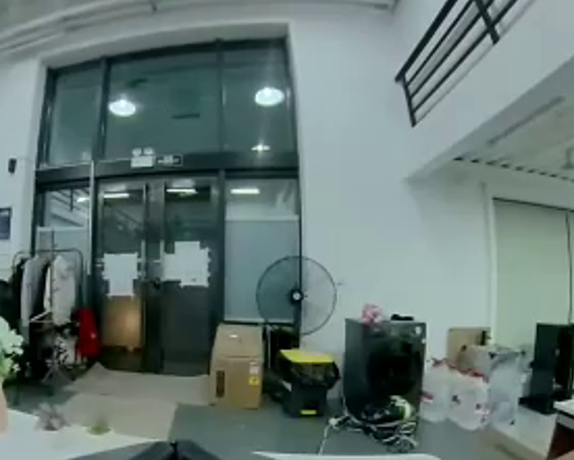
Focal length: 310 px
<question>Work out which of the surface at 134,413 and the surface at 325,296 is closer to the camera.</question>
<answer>The surface at 134,413.</answer>
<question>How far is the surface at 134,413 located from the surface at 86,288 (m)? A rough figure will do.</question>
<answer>2.0m.</answer>
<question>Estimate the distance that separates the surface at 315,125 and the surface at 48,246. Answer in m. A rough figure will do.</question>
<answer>4.1m.</answer>
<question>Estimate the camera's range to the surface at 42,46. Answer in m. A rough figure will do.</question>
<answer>3.9m.</answer>
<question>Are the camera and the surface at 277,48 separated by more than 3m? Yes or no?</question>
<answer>Yes.</answer>
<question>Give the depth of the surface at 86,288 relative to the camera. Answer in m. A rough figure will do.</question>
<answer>3.6m.</answer>
